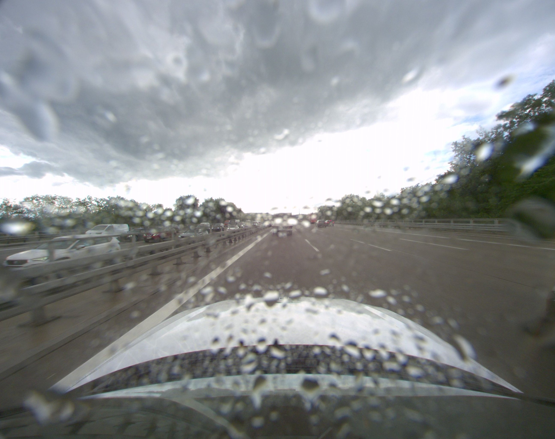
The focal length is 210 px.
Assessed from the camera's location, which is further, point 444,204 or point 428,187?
point 428,187

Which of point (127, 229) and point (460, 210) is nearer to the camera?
point (460, 210)

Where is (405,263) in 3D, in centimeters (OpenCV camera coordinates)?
(425, 152, 711)

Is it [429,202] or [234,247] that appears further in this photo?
[429,202]

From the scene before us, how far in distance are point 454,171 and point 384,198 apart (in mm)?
46874

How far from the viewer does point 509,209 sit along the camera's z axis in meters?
19.3

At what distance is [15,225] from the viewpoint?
32.2 metres

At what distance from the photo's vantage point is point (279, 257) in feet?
27.6

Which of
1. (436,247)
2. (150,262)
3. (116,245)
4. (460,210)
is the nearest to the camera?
(150,262)

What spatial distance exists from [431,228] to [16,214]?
12571 centimetres

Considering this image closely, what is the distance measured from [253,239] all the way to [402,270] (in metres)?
12.4

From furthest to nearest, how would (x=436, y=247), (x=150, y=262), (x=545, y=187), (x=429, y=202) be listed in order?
(x=429, y=202) > (x=545, y=187) > (x=436, y=247) > (x=150, y=262)

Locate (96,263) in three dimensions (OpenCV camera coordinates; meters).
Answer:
(-3.51, 0.84, 3.95)

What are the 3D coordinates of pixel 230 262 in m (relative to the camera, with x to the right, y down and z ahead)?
(-1.84, 1.59, 7.51)

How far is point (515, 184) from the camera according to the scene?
63.1ft

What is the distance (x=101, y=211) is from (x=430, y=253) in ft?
267

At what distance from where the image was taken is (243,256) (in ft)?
29.5

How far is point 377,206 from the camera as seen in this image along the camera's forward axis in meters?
67.3

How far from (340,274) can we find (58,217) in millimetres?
82665

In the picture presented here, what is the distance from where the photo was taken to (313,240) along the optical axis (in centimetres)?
1527

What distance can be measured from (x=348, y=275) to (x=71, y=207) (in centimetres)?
9991

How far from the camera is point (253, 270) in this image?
6434 millimetres

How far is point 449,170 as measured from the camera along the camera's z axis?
31.0 metres
